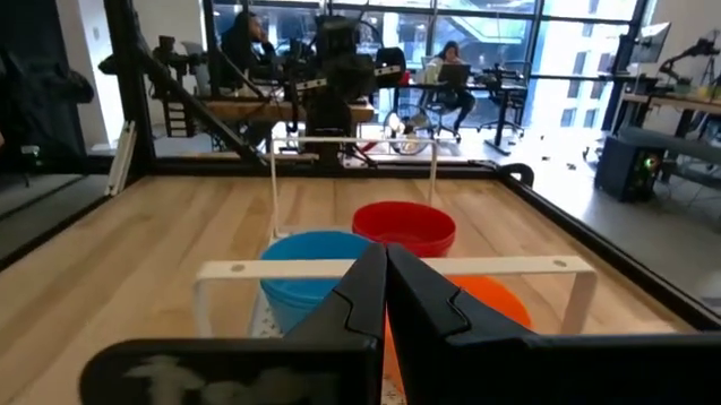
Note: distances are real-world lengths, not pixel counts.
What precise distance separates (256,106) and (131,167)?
1049 millimetres

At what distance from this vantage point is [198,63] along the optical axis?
191.2 cm

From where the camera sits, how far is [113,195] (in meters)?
0.621

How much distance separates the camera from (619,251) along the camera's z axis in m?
0.476

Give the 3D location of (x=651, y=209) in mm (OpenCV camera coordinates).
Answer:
(2429, 61, 3065)

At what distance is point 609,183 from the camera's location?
332.8 cm

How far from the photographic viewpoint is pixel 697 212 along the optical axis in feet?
9.831

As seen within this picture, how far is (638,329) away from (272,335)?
350 mm

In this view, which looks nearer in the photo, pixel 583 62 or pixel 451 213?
pixel 451 213

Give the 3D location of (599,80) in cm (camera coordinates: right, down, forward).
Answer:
(294.9, -150.3, 452.7)

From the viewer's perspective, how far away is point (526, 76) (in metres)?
4.606

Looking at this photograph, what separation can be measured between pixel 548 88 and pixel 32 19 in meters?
5.259

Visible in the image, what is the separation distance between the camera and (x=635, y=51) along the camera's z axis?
150.36 inches

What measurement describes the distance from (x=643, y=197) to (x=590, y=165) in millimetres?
978

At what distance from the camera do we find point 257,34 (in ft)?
8.890

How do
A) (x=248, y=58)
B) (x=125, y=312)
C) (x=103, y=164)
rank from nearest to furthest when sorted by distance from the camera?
(x=125, y=312), (x=103, y=164), (x=248, y=58)

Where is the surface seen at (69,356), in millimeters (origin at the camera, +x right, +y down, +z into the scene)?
(-237, 126, 295)

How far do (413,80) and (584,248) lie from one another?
4.075 metres

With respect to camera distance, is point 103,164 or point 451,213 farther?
point 103,164

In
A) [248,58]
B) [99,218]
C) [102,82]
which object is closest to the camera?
[99,218]

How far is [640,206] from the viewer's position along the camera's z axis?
3113 mm

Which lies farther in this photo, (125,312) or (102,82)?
(102,82)

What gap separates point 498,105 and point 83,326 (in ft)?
16.211
